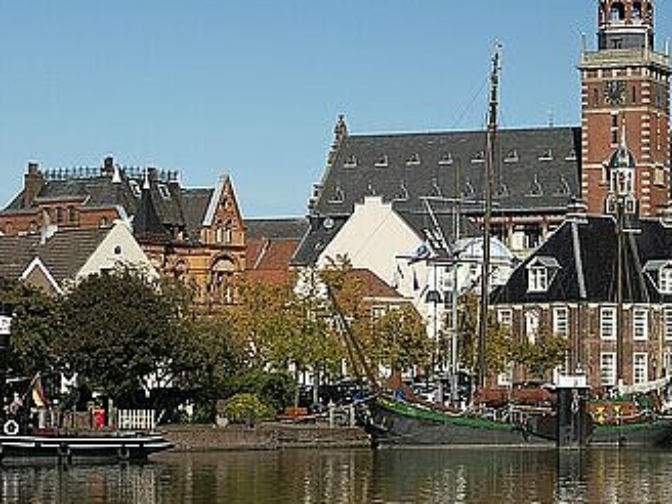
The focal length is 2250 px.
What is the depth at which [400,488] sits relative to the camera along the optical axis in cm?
7061

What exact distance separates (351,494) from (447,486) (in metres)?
5.30

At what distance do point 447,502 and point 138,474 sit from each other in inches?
632

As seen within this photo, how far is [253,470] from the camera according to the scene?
7986 cm

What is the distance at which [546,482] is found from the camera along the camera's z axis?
2928 inches

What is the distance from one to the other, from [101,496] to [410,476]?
15.1m

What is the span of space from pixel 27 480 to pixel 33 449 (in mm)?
6962

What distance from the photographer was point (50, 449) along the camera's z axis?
7951 centimetres

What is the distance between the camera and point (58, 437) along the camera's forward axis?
80116mm

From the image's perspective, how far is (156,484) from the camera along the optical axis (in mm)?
71227

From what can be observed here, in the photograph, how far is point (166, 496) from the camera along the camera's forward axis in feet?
216

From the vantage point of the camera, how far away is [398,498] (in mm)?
65858

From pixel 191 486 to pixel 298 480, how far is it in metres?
4.86

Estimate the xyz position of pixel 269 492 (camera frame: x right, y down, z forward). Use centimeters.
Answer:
(-199, 723, 6773)

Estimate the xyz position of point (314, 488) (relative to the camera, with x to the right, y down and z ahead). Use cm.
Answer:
(-66, 736, 7011)

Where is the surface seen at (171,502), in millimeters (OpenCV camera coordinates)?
(-4610, 7028, 63319)

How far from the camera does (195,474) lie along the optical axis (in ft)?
253
